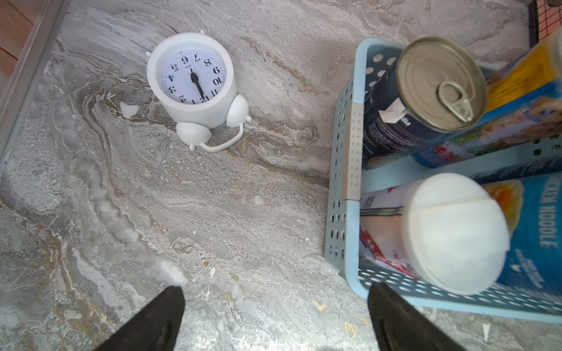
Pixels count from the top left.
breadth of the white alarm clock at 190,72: 0.078 m
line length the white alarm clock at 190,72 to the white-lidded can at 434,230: 0.251 m
